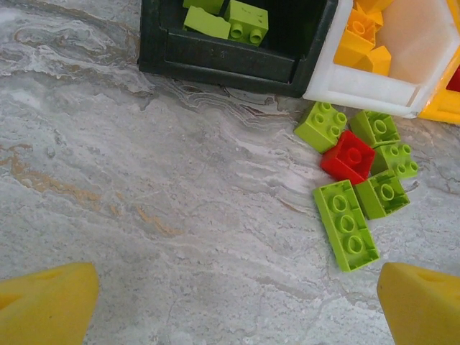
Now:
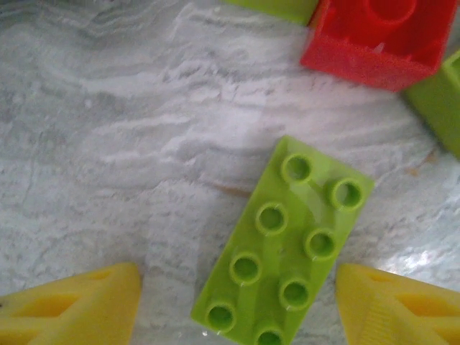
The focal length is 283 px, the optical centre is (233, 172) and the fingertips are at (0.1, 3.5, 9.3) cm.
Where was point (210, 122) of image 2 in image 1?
[283, 175]
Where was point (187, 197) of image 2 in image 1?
[269, 202]
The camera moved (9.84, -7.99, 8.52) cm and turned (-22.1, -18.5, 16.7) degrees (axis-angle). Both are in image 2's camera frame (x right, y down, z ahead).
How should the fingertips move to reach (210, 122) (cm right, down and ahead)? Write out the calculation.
Same point in image 1: (283, 175)
Lens distortion: small
Without the rotation = (283, 175) rotated by (22.1, 18.5, -16.7) degrees = (377, 20)
Disparity in x = 377 - 210 = 167 px
Pixels from centre = 377 - 233 = 144 px
Depth = (focal length × move right - pixels from centre × move ahead) / disparity = (283 × 9.84 - 144 × 8.52) / 167 = (2784.72 - 1226.88) / 167 = 1557.84 / 167 = 9.3 cm
Right of the camera = (x - centre x) × depth / focal length = (210 - 233) × 9.3 / 283 = -0.8 cm
Down from the camera = (y - centre y) × depth / focal length = (122 - 172) × 9.3 / 283 = -1.6 cm
From the fingertips = (right, down, depth) - fingertips = (-0.8, -1.6, 9.3) - (0.1, 3.5, 9.3) = (-0.9, -5.1, 0.0) cm
Is that point where the fingertips would close? no
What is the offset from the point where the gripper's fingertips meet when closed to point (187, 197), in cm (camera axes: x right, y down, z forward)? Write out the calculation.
Same point in image 1: (269, 202)
Lens distortion: small
Without the rotation = (269, 202) rotated by (22.1, 18.5, -16.7) degrees = (364, 60)
Disparity in x = 364 - 187 = 177 px
Pixels from centre = 364 - 233 = 131 px
Depth = (focal length × move right - pixels from centre × move ahead) / disparity = (283 × 9.84 - 131 × 8.52) / 177 = (2784.72 - 1116.12) / 177 = 1668.6 / 177 = 9.4 cm
Right of the camera = (x - centre x) × depth / focal length = (187 - 233) × 9.4 / 283 = -1.5 cm
Down from the camera = (y - centre y) × depth / focal length = (197 - 172) × 9.4 / 283 = 0.8 cm
From the fingertips = (right, down, depth) - fingertips = (-1.5, 0.8, 9.4) - (0.1, 3.5, 9.3) = (-1.6, -2.7, 0.1) cm
Is that point where the fingertips would close? no
